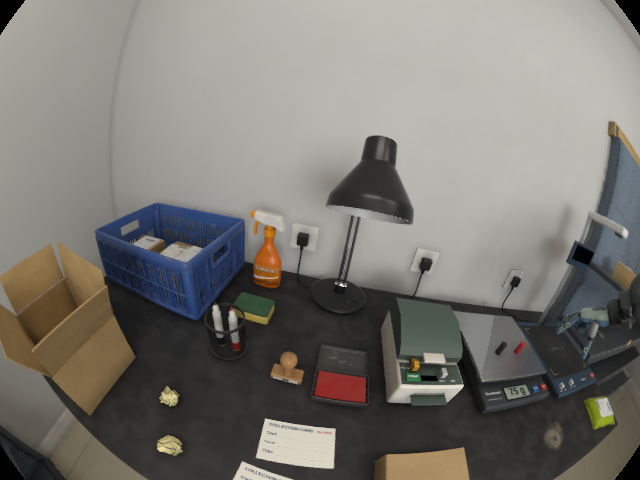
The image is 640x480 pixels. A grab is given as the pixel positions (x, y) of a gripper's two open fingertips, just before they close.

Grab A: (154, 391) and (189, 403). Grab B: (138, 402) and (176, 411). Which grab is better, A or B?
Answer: A

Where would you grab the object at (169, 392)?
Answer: [[159, 406], [182, 392]]

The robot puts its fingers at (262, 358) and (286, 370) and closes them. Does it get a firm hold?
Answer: No

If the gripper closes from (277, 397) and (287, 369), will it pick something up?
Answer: No

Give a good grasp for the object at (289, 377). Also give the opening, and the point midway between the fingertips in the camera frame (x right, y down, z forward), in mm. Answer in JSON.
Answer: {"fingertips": [[275, 361], [301, 367]], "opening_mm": 50, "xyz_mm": [-60, 234, 382]}

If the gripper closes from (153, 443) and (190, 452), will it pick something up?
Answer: Yes

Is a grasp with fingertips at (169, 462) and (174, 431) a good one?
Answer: Yes

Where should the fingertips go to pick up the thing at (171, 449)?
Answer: [[162, 459], [180, 435]]

